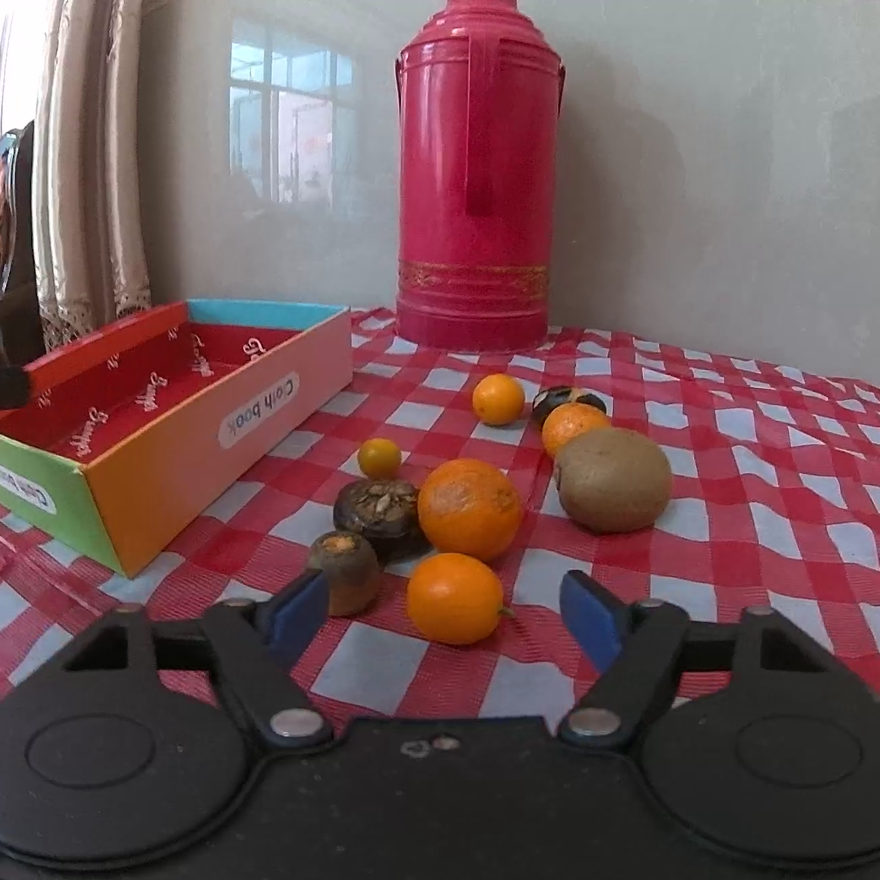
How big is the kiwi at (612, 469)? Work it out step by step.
Physical size ~ 4.9 cm
Endpoints: (611, 427), (615, 532)
Size in pixels = sqrt((615 - 611)**2 + (532 - 427)**2) = 105 px
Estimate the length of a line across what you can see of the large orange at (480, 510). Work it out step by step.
Physical size ~ 4.2 cm
Endpoints: (418, 496), (521, 520)
Size in pixels = sqrt((521 - 418)**2 + (520 - 496)**2) = 106 px
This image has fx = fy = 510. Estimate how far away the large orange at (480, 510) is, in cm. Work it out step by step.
Distance from the camera = focal length * physical size / size in pixels = 510 * 4.2 / 106 = 20.2 cm
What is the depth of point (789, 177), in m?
0.39
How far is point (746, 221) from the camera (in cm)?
43.3
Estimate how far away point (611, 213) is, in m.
0.48
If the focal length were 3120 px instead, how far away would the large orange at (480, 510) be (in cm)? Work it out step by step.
Distance from the camera = focal length * physical size / size in pixels = 3120 * 4.2 / 106 = 123.6 cm
